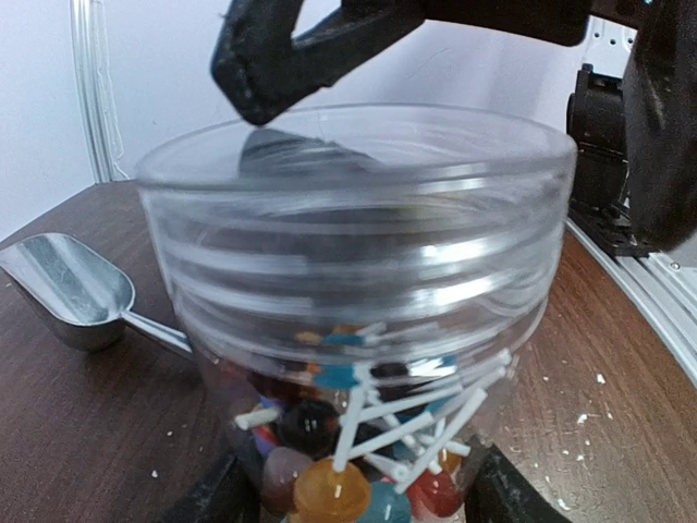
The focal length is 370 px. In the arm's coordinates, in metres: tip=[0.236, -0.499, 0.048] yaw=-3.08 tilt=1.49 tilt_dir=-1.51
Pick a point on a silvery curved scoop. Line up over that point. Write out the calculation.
Silvery curved scoop: at (81, 294)
Spot straight below the gripper: (365, 514)
Offset right in the picture ~ -0.175 m
Offset up in the picture ~ 0.098 m
Picture right, in the arm's axes = (cos(yaw), sin(yaw)) = (cos(-3.08), sin(-3.08)) = (-0.998, -0.062)
Picture up, in the arm's axes = (-sin(yaw), cos(yaw)) = (0.062, -0.998)
Move = offset right * picture right + offset up * picture up = -0.175 * (-0.998, -0.062) + 0.098 * (0.062, -0.998) = (0.181, -0.087) m
New position = tip + move = (0.236, -0.499) + (0.181, -0.087) = (0.417, -0.586) m
Distance to move = sqrt(0.181**2 + (-0.087)**2) = 0.201 m
Lined up to begin with (within 0.02 m)? 0.201 >= 0.02, so no
